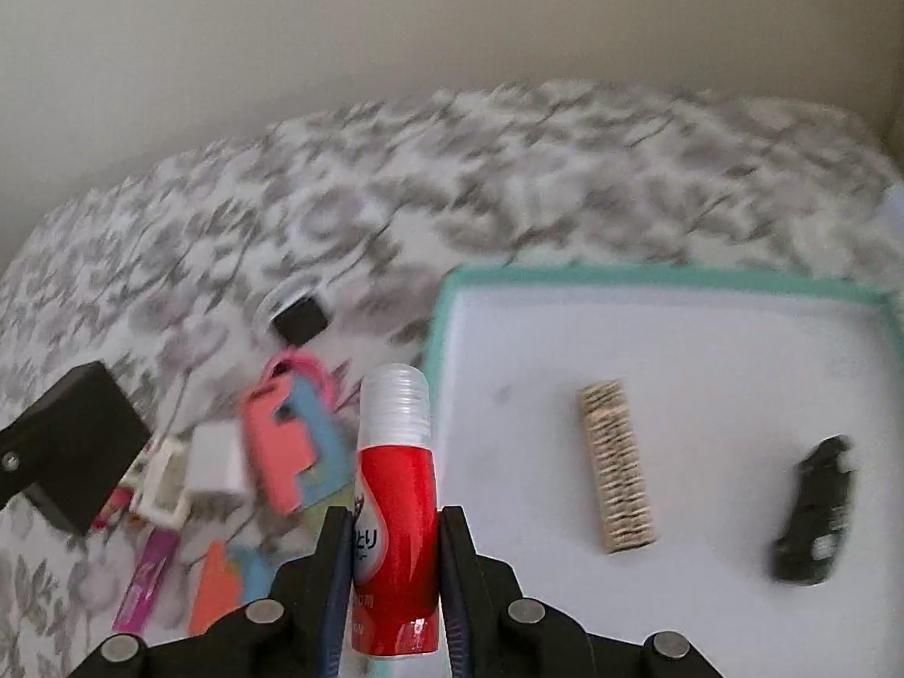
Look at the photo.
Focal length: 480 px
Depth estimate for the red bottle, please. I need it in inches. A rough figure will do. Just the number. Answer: 4
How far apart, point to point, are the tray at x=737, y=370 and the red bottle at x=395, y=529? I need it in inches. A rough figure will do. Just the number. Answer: 8
